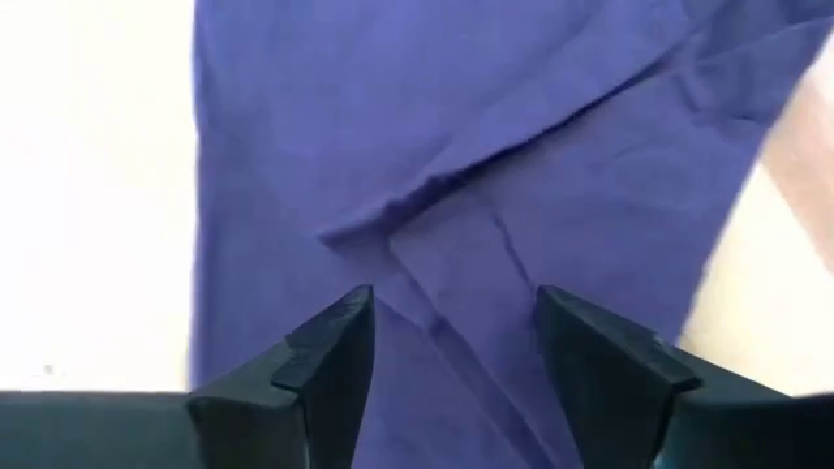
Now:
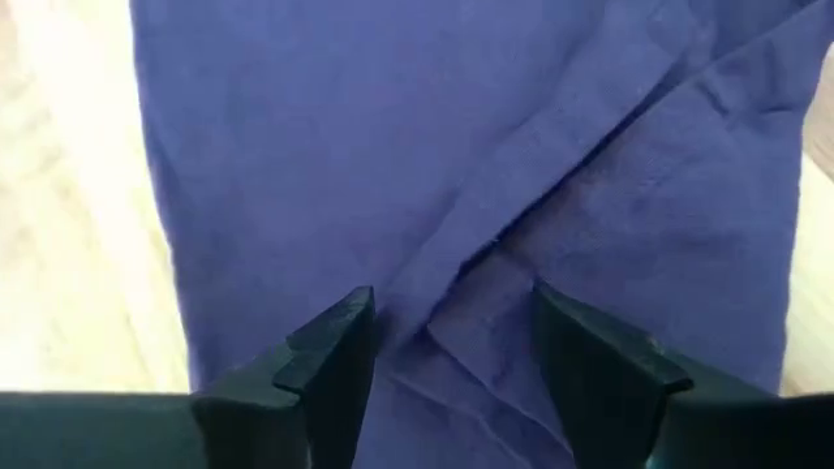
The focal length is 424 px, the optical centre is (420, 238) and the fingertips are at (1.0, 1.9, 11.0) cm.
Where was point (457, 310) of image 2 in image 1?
[419, 231]
